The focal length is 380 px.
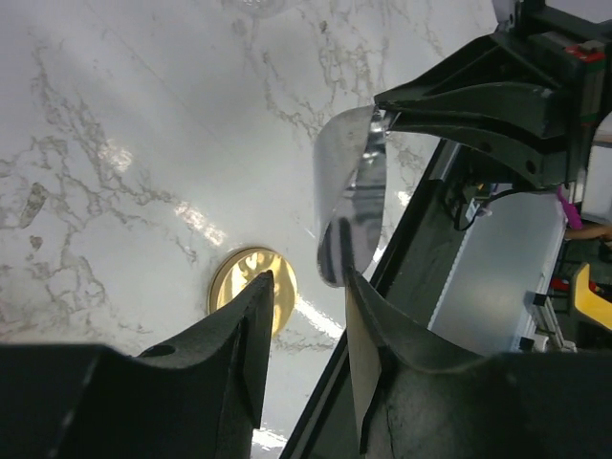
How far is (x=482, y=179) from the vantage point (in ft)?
1.805

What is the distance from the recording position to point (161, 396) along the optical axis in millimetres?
46

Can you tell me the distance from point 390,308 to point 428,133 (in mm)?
166

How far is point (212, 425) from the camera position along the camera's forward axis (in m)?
0.062

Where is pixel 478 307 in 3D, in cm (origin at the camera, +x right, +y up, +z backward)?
(29.1, -13.3, -64.9)

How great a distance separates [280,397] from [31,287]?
0.761ft

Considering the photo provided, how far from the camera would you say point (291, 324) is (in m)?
0.358

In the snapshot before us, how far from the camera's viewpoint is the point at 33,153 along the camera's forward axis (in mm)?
211

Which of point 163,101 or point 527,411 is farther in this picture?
point 163,101

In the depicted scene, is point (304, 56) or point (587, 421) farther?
point (304, 56)

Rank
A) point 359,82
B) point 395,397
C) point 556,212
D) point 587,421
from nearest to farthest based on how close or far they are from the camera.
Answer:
point 587,421
point 395,397
point 359,82
point 556,212

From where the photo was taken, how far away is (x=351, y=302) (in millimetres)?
117

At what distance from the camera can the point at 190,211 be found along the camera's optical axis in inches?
10.98

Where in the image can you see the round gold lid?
(284, 287)

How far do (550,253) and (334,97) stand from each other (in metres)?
0.809

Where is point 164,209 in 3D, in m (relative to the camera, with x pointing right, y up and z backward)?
(-0.104, 0.015, -0.266)

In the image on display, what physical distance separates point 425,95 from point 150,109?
0.180 metres

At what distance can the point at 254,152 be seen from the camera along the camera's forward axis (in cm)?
31.2
